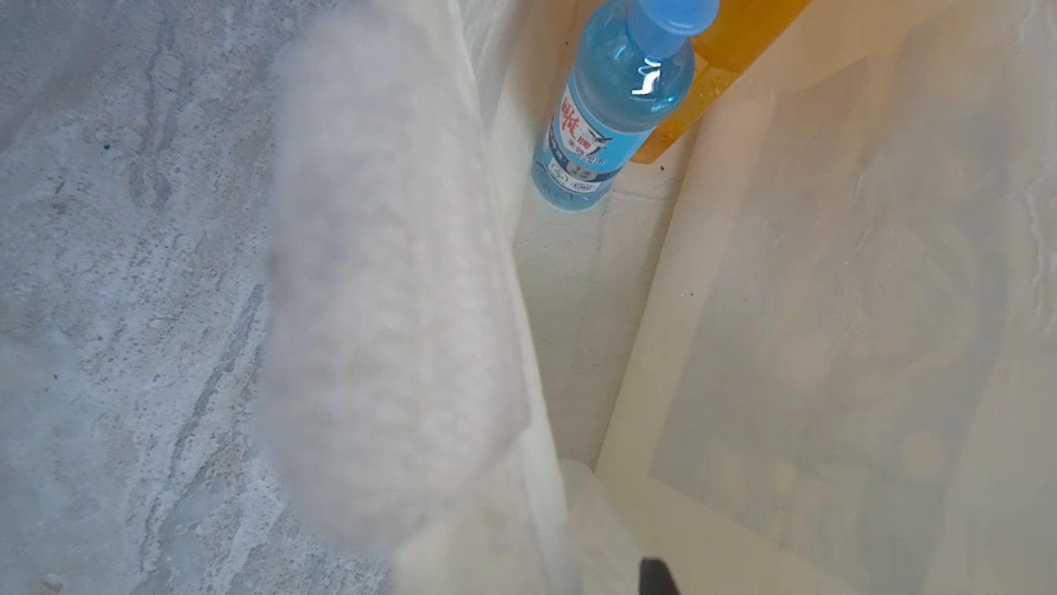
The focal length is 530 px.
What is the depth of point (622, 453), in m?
0.30
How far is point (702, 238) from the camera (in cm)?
32.4
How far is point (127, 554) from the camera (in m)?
0.25
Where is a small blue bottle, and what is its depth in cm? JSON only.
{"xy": [630, 78], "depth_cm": 20.9}
